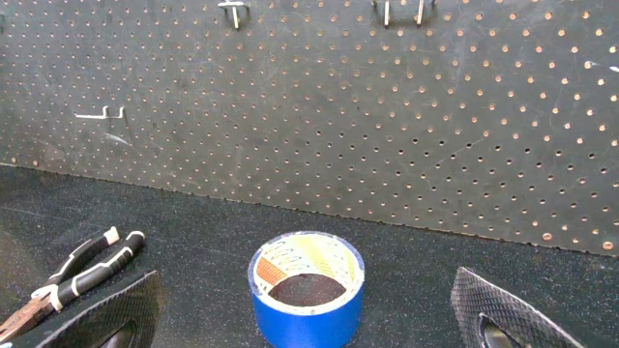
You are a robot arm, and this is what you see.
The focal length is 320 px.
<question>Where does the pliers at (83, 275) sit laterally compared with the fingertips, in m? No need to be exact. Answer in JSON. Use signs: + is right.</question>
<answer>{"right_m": -0.22}</answer>
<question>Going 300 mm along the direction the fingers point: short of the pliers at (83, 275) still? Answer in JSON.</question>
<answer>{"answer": false}</answer>
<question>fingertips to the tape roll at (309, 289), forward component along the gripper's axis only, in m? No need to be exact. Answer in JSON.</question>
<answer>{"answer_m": 0.14}</answer>
